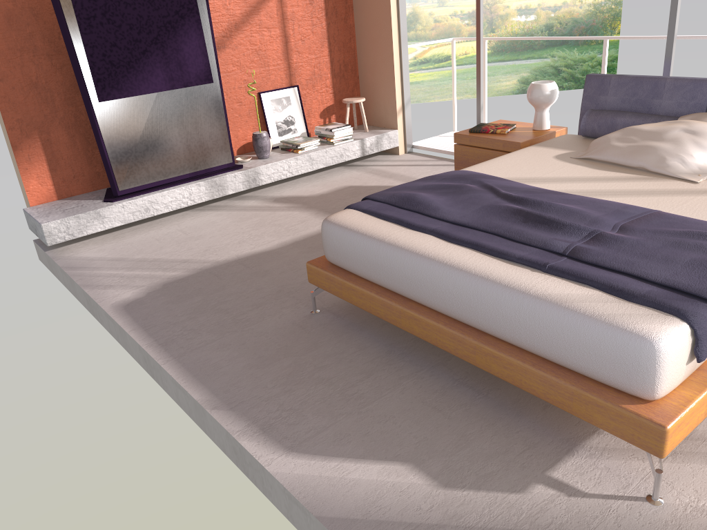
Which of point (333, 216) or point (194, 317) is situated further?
point (194, 317)

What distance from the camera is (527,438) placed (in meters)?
2.34

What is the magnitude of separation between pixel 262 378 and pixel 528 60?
72.1ft

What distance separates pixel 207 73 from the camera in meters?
5.11

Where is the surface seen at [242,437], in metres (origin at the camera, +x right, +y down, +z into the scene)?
(-0.45, 0.71, 2.50)

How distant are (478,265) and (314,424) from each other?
3.08 feet

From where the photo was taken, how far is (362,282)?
9.91 ft

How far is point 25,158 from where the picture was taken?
4824 millimetres

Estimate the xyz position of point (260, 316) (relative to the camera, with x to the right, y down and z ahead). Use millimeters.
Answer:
(-523, 290, 3449)

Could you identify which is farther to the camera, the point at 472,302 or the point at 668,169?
the point at 668,169

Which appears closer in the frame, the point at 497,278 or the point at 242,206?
the point at 497,278

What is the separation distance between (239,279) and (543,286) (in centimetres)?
221

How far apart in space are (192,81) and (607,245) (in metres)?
3.78

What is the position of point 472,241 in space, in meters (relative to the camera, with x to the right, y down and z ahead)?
(0.51, -0.10, 2.65)

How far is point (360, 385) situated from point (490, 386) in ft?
1.88

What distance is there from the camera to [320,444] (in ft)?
7.93

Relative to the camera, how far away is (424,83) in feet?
74.1

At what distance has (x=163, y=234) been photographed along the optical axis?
4852 millimetres

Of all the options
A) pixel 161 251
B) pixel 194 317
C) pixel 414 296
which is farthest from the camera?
pixel 161 251

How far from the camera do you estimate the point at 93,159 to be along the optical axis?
5141mm

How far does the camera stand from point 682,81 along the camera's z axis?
3.78 metres

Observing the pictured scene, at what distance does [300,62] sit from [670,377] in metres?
5.06

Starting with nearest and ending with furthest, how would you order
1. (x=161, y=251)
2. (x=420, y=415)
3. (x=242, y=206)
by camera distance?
(x=420, y=415) → (x=161, y=251) → (x=242, y=206)
